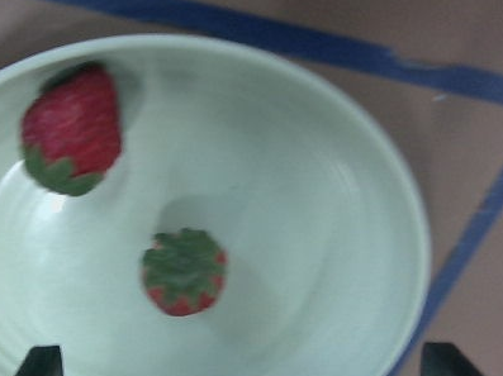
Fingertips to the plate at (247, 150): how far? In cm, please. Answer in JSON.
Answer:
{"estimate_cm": 7.2}
